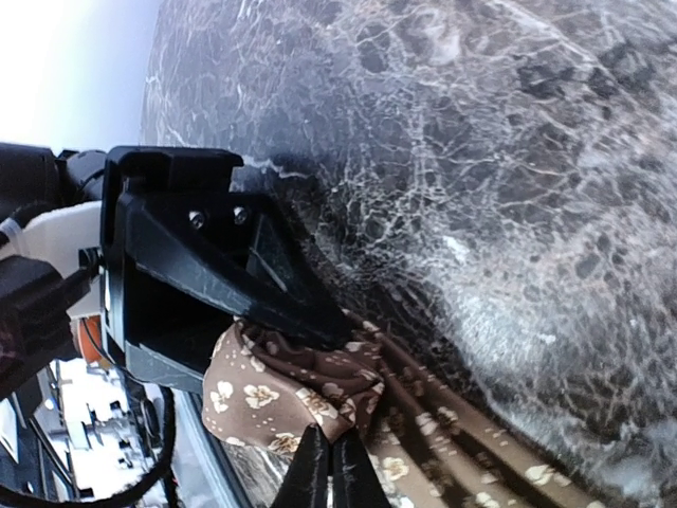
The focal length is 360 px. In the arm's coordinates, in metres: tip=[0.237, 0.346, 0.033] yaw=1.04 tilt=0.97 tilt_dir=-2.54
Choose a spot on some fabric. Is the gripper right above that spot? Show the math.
Fabric: at (445, 455)
Spot straight below the gripper: (388, 412)
Offset right in the image ≈ 0.029 m
Offset up in the image ≈ 0.002 m
Image right, in the arm's axes = (cos(yaw), sin(yaw)) = (cos(1.04), sin(1.04)) = (0.506, 0.862)
Image up, in the arm's axes = (-sin(yaw), cos(yaw)) = (-0.862, 0.506)
Move = offset right * image right + offset up * image up = 0.029 * (0.506, 0.862) + 0.002 * (-0.862, 0.506) = (0.013, 0.026) m
New position = tip + move = (0.237, 0.346) + (0.013, 0.026) = (0.250, 0.372) m
Length of the move = sqrt(0.013^2 + 0.026^2) = 0.029 m
Lined up (within 0.02 m)? 0.029 >= 0.02, so no
